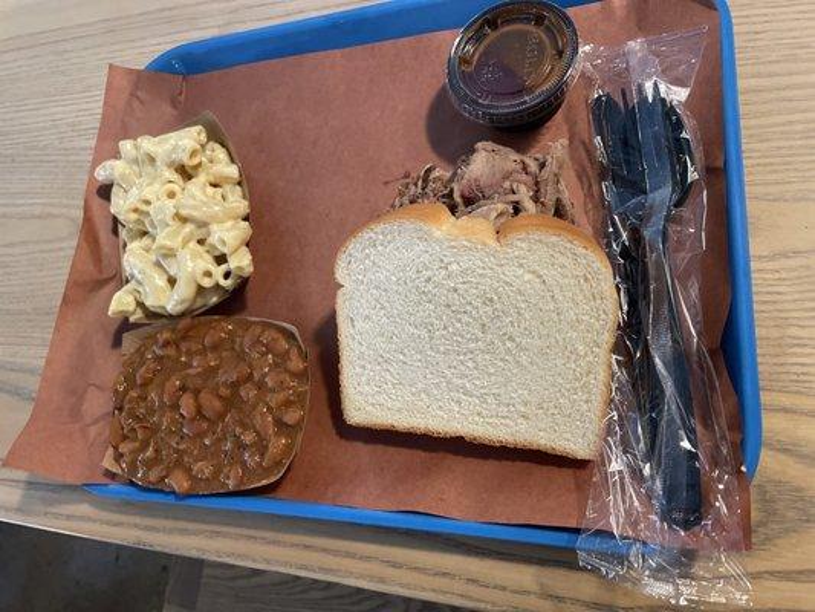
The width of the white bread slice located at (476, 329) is 11.4 cm.
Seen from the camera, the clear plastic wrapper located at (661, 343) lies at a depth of 37.9 cm.
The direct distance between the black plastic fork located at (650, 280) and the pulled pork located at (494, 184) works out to 7.6 cm.
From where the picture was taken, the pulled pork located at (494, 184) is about 41.4 cm away.
